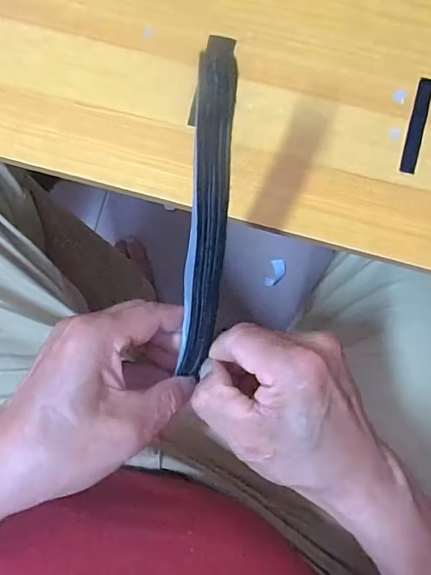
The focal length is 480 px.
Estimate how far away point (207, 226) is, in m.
0.237
